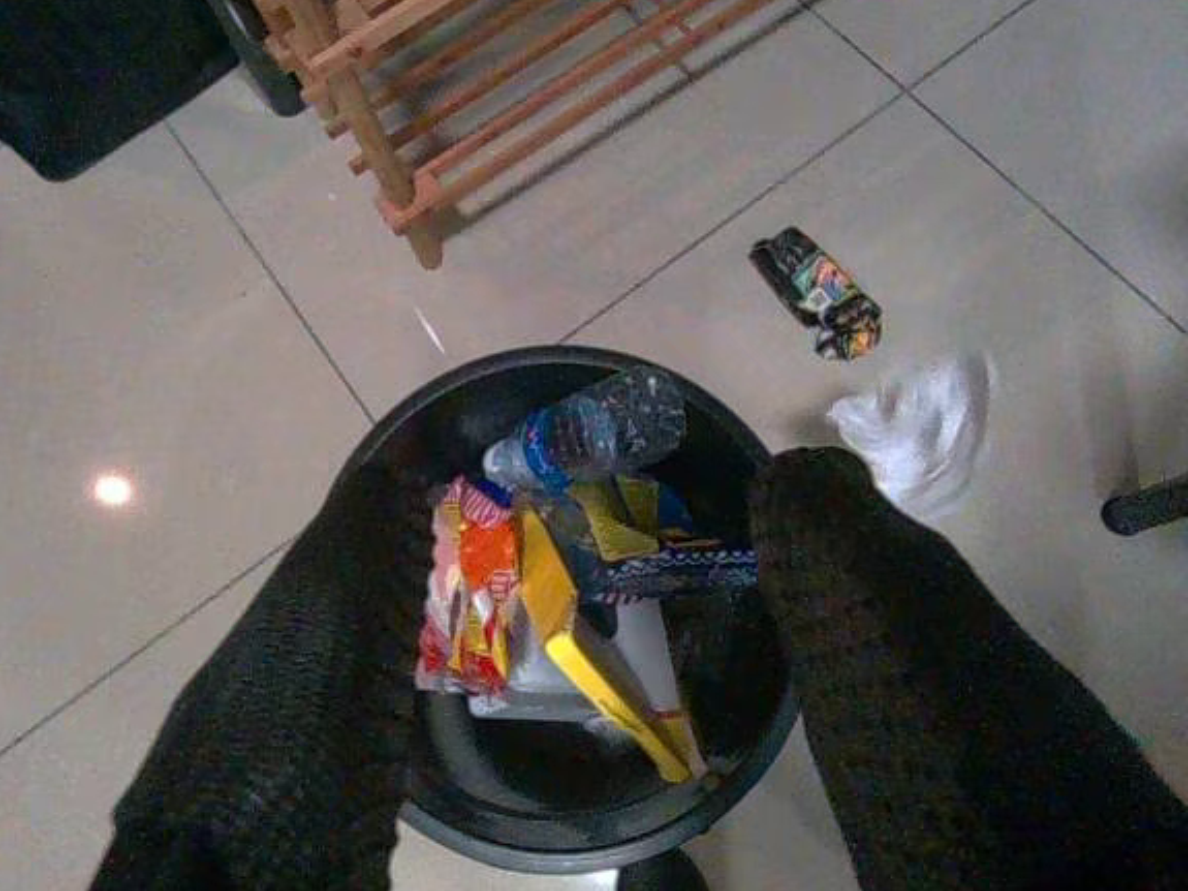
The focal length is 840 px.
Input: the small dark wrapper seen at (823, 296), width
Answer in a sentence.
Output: The estimated width of the small dark wrapper seen at (823, 296) is 5.2 centimetres.
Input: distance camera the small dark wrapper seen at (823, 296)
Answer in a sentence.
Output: The small dark wrapper seen at (823, 296) lies at roughly 67.1 centimetres from the camera.
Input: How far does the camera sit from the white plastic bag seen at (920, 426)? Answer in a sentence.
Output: The depth of the white plastic bag seen at (920, 426) is 65.5 centimetres.
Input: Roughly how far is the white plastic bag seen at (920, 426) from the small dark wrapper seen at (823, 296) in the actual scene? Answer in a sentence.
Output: A straight line from the white plastic bag seen at (920, 426) to the small dark wrapper seen at (823, 296) would be 12.7 centimetres long.
